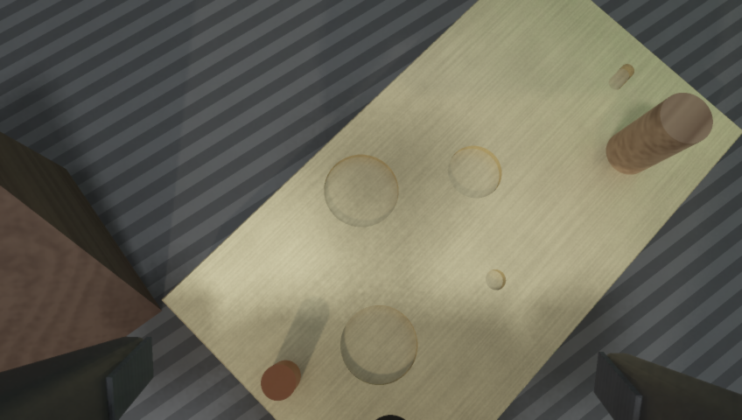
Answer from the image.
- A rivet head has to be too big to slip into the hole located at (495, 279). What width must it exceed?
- 0.8 cm
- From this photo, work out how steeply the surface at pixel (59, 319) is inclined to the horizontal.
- 60 deg
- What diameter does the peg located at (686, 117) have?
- 1.8 cm
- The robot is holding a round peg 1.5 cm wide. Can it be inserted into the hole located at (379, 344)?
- yes
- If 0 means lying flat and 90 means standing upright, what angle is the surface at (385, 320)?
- 0 deg
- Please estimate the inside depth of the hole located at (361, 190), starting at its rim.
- 0.3 cm
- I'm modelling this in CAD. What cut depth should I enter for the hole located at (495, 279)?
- 0.4 cm
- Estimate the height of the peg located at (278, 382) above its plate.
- 2.1 cm
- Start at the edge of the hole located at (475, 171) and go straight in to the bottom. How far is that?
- 0.4 cm
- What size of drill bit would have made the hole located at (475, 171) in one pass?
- 2.1 cm
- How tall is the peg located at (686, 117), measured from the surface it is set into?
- 3.8 cm
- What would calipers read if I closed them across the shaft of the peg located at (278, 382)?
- 1.1 cm
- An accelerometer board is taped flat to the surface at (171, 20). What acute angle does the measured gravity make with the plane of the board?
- 90 deg
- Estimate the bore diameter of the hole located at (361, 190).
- 2.8 cm
